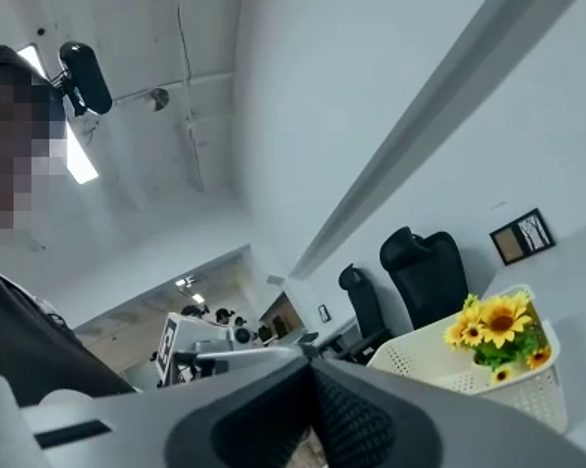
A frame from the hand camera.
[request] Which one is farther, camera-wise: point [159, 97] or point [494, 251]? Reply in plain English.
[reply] Between point [159, 97] and point [494, 251], the more distant from the lens is point [159, 97].
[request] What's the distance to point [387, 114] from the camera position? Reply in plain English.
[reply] From where the picture was taken, point [387, 114] is about 0.79 metres away.
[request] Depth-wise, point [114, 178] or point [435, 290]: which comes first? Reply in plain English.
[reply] Comparing point [114, 178] and point [435, 290], the smaller distance from the camera belongs to point [435, 290].
